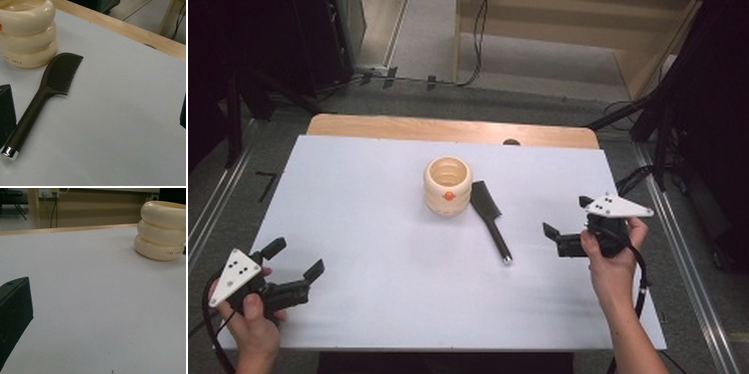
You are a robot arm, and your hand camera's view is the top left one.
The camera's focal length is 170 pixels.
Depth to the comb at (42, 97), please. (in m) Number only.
0.251
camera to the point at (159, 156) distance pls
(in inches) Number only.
8.8
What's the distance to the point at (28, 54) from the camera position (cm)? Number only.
28.0
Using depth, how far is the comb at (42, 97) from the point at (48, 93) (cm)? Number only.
1.3
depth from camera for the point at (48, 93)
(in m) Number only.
0.260
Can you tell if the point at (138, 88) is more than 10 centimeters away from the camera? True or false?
true
